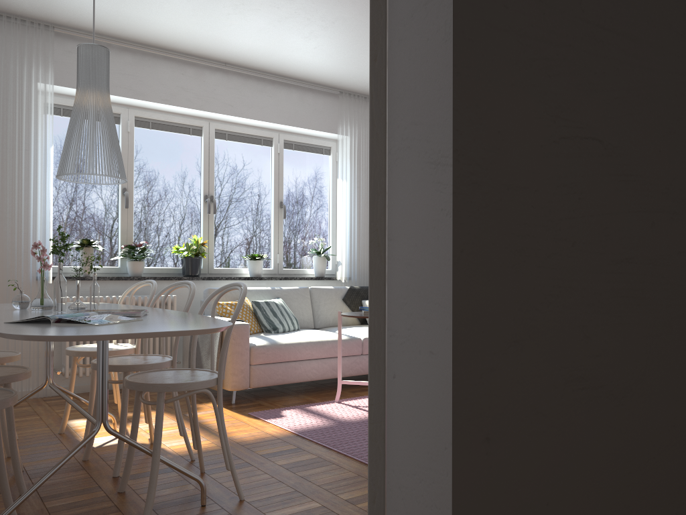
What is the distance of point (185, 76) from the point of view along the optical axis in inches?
210

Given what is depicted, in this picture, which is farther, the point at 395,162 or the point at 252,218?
the point at 252,218

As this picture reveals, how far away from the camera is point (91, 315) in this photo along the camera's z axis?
2.28 metres

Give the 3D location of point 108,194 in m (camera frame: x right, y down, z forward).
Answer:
(-2.04, -0.64, 5.17)

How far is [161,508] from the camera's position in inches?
95.4

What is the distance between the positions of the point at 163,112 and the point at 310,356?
8.62ft

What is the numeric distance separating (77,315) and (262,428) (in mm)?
1727

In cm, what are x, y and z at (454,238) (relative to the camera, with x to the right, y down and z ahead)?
(11, -3, 59)

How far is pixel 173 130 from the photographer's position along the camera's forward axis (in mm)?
5501

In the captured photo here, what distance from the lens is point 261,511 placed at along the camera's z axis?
240 centimetres

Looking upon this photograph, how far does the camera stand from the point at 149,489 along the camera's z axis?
2.33 meters

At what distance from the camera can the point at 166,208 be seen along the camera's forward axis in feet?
18.0

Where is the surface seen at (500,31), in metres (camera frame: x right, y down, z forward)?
(0.17, -0.25, 0.63)

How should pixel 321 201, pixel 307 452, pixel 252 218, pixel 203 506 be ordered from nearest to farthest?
pixel 203 506 < pixel 307 452 < pixel 252 218 < pixel 321 201

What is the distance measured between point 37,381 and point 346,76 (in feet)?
12.6

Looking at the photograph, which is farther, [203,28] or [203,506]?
[203,28]

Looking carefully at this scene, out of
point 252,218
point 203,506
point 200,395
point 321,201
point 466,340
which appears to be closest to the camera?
point 466,340

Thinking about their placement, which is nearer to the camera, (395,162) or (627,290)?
(395,162)

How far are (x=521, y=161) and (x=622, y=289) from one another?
0.25m

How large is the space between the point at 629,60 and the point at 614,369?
0.40 m

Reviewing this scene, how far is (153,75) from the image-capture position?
5.15 meters

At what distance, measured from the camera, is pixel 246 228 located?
5.94 metres

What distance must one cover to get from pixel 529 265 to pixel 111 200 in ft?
16.7
